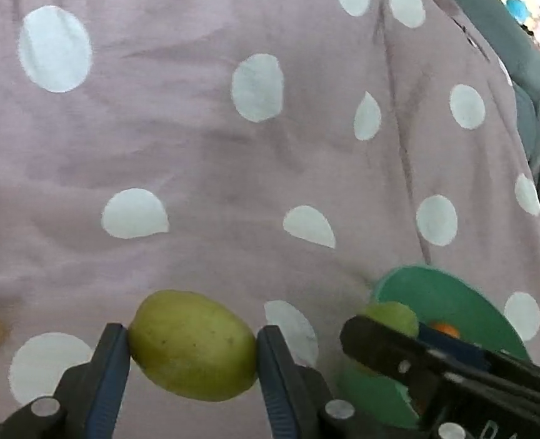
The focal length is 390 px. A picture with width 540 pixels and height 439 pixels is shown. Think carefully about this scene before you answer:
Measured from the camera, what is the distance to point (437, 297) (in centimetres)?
35.8

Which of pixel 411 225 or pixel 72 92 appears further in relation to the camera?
pixel 411 225

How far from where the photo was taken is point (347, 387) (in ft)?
0.881

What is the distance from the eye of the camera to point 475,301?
34.9cm

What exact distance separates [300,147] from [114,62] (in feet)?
0.797

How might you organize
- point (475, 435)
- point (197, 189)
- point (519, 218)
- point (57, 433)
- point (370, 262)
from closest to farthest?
point (57, 433) < point (475, 435) < point (197, 189) < point (370, 262) < point (519, 218)

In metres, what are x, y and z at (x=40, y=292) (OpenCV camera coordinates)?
(-0.177, 0.056, 0.257)

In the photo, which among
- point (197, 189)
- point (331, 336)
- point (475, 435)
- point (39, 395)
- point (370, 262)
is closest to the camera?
point (475, 435)

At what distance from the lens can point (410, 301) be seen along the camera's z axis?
35.4 centimetres

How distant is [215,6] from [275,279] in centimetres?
25.2

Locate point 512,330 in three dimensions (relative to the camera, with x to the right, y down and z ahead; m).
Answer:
(0.250, 0.103, 0.319)

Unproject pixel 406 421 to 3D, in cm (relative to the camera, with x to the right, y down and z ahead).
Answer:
(9.0, 12.0, 20.4)

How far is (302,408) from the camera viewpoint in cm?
7.9

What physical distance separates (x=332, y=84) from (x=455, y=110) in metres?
0.229

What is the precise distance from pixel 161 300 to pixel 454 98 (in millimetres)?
558

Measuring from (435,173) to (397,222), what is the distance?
9.5cm

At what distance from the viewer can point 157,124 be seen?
33.0cm

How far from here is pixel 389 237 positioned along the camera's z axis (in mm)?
496

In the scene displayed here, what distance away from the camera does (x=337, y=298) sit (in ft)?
1.231

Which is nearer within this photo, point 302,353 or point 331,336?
point 302,353

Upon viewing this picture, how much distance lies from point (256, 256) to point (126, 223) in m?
0.126

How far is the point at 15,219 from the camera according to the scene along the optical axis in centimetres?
26.8

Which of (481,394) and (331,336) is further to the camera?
(331,336)
